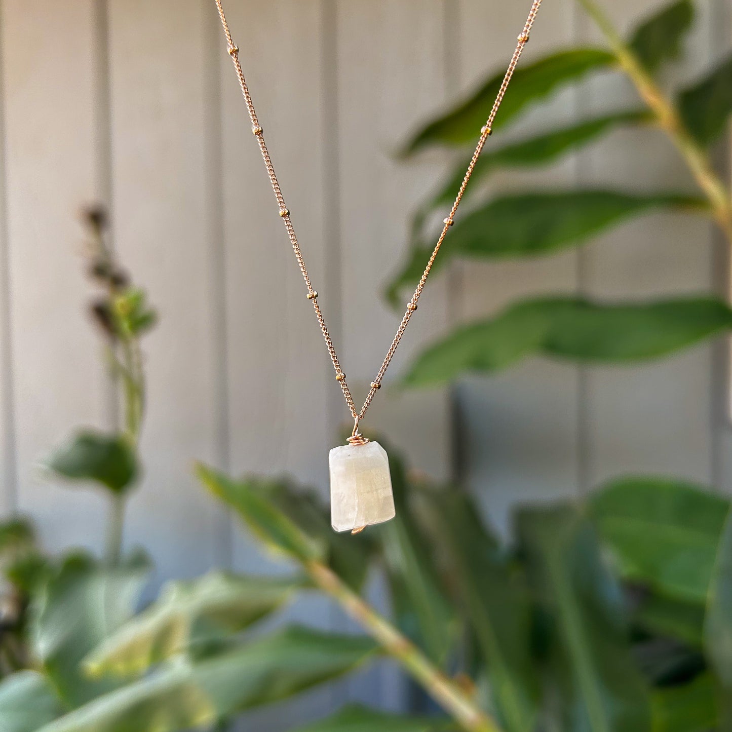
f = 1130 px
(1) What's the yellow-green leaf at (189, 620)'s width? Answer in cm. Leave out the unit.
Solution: 3.4
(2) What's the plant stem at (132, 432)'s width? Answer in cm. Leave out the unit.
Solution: 0.7
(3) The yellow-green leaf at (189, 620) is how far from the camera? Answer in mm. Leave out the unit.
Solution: 599
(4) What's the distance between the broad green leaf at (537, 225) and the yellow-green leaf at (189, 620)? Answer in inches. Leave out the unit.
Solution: 11.7
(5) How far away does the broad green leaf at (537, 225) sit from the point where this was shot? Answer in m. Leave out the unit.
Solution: 0.662
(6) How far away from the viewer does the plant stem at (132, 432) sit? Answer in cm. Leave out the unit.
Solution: 72.4
